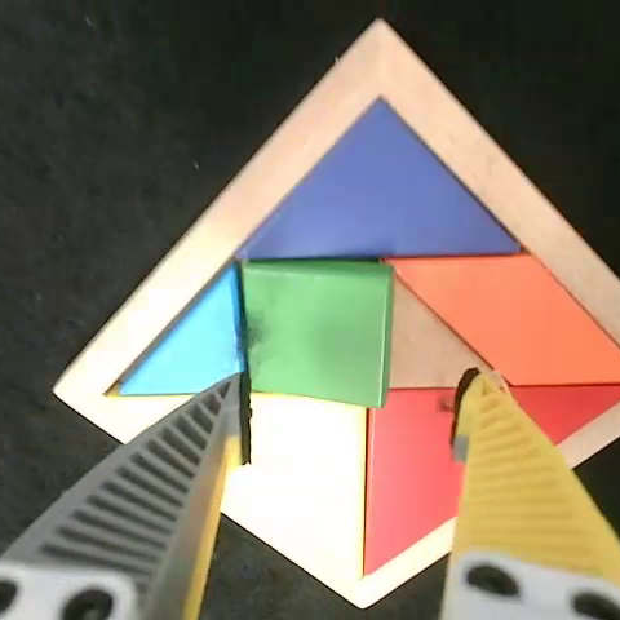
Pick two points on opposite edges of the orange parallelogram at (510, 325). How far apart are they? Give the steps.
Physical size: about 2.5 cm
Edge pixels: (484, 358), (551, 275)
Size in pixels = sqrt((551 - 484)^2 + (358 - 275)^2) = 107 px
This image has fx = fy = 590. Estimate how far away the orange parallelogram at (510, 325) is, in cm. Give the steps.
Distance from the camera = focal length * physical size / size in pixels = 590 * 2.5 / 107 = 13.8 cm
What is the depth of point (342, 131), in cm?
12.7
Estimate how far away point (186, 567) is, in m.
0.088
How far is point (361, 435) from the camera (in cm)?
15.9
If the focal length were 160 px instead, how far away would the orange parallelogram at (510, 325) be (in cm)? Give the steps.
Distance from the camera = focal length * physical size / size in pixels = 160 * 2.5 / 107 = 3.7 cm
